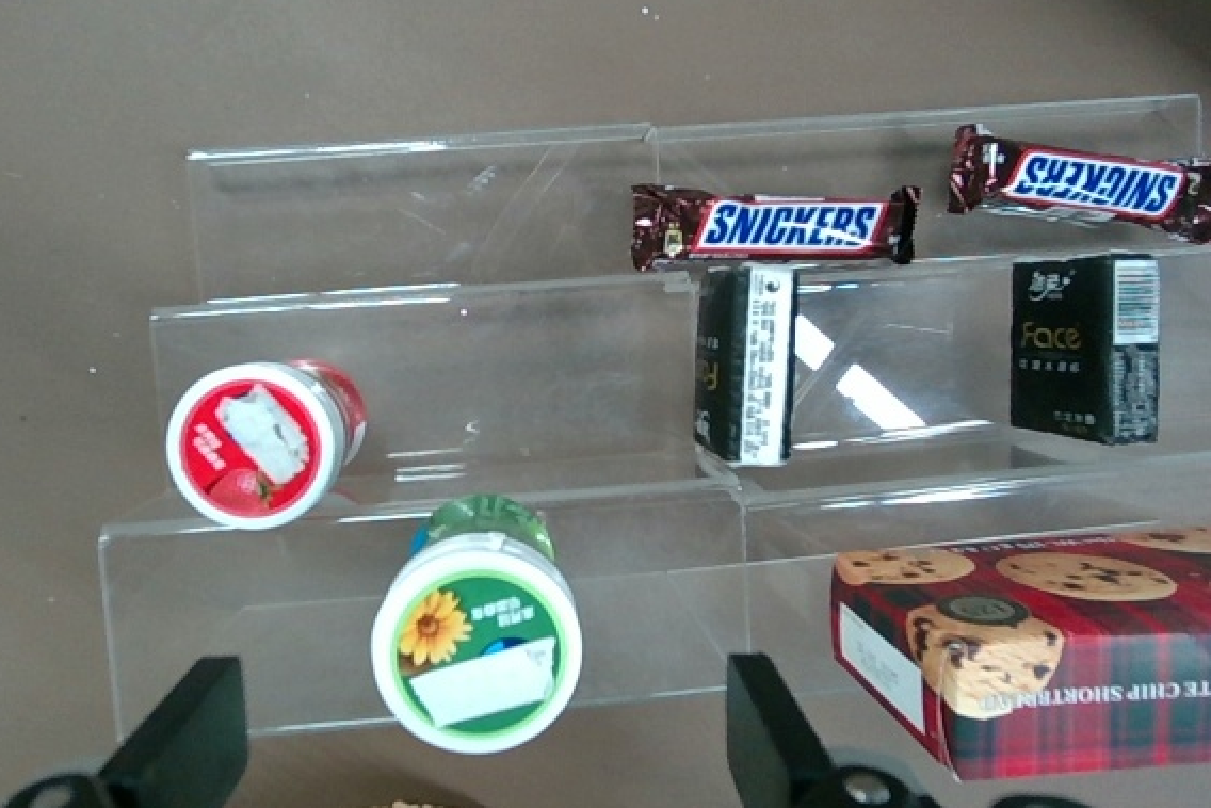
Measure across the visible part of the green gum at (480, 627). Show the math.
True size ≈ 5.5 cm
Edges: (393, 580), (578, 681)
Size in the image = √((578 - 393)² + (681 - 580)²) = 211 px
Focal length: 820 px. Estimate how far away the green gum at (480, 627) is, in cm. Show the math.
Depth = focal length · true size / size in the image = 820 · 5.5 / 211 = 21.4 cm
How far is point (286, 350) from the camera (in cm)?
43.0
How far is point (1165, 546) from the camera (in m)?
0.286
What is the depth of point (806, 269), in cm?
42.2
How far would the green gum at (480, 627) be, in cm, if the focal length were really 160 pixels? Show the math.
Depth = focal length · true size / size in the image = 160 · 5.5 / 211 = 4.2 cm
